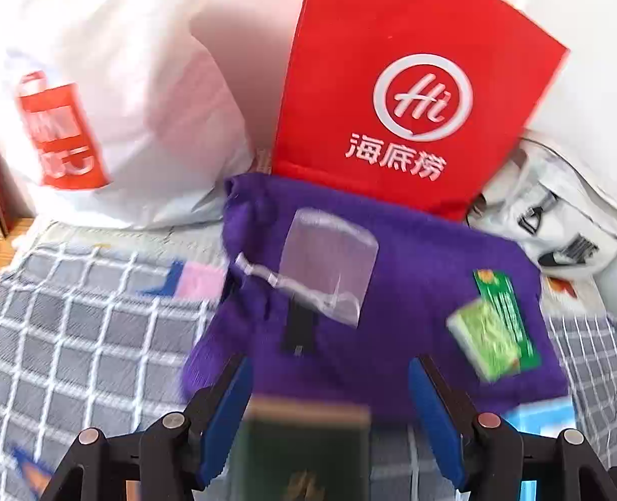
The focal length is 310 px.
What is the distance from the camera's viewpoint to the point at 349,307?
0.25 metres

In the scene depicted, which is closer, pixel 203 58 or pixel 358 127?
pixel 203 58

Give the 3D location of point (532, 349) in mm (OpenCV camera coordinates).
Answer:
(243, 103, 258)

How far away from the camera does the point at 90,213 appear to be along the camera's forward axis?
0.763ft

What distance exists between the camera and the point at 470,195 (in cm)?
29.9

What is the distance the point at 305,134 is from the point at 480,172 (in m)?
0.18

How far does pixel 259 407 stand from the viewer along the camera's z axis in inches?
5.83

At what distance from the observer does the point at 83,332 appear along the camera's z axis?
0.649 ft

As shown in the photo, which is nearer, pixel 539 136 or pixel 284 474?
pixel 284 474

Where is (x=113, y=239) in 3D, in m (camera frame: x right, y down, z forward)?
(-0.185, -0.015, 0.252)

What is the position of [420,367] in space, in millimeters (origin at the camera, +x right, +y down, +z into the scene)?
(38, 40, 96)

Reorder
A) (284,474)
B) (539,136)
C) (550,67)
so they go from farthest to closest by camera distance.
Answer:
1. (539,136)
2. (550,67)
3. (284,474)

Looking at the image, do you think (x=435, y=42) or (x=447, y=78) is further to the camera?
(x=447, y=78)

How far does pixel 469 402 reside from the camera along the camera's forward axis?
0.239 feet

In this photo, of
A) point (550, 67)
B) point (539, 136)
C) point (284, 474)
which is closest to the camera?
point (284, 474)

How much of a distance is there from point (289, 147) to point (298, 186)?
39 millimetres

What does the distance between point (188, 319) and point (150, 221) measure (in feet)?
0.31

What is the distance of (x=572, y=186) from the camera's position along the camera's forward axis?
271mm

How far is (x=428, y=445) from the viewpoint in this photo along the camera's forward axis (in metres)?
0.20

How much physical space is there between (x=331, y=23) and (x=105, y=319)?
0.938 ft

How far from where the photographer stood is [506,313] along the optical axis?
0.935 ft

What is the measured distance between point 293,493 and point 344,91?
10.84 inches

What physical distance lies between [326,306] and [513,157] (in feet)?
0.93
